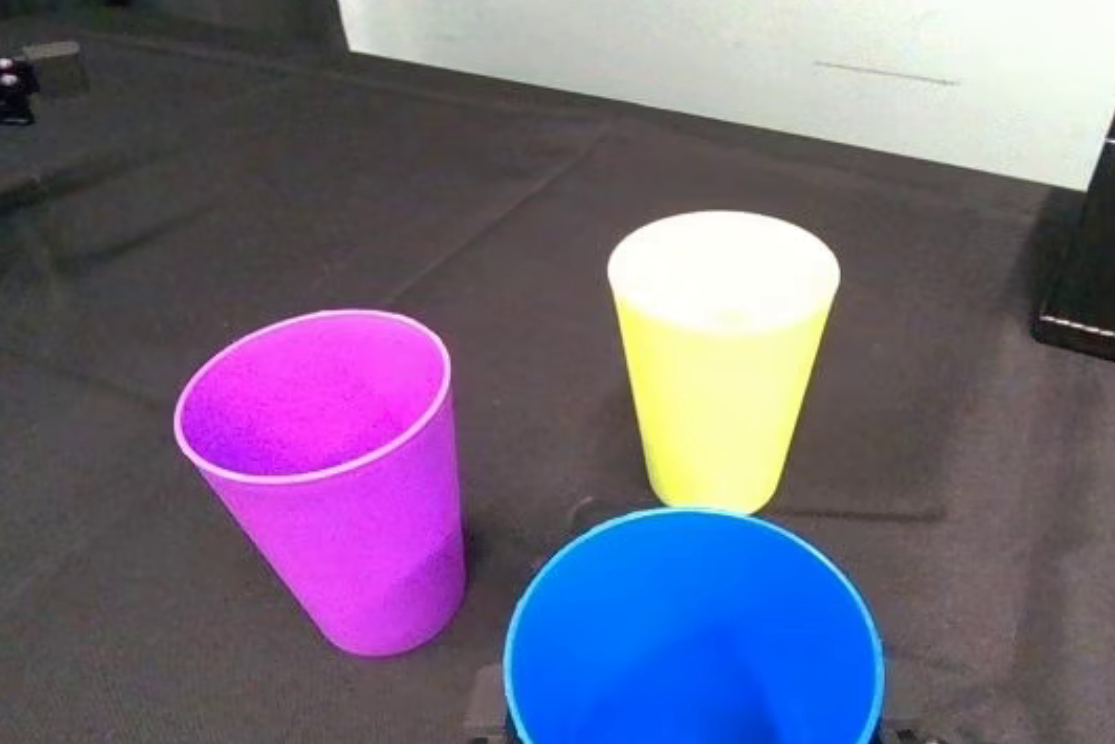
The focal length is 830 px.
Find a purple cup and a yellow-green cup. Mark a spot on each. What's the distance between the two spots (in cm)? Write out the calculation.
Purple cup: at (317, 426), depth ≈ 23.1 cm
Yellow-green cup: at (722, 294), depth ≈ 26.1 cm
Difference in the image plane ≈ 12.4 cm
Depth difference = 26.1 - 23.1 = 3.0 cm
Straight-line distance = √(difference in the image plane² + depth difference²) = √(12.4² + 3.0²) = 12.8 cm
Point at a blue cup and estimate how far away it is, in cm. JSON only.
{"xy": [694, 657], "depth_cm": 18.1}
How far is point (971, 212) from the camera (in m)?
0.417
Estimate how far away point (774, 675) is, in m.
0.174
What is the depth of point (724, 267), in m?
0.255
